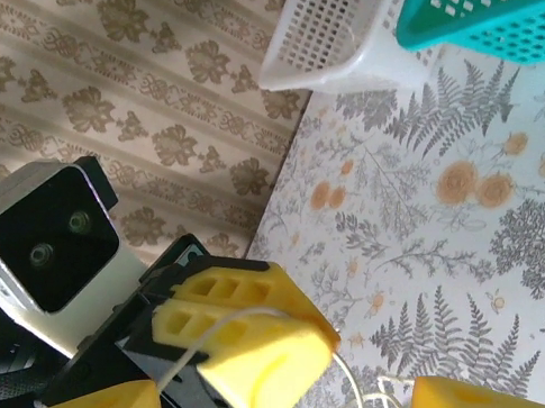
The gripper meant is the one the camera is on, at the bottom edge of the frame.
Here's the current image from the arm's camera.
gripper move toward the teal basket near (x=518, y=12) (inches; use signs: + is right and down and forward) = (5.3, -3.2, 7.9)
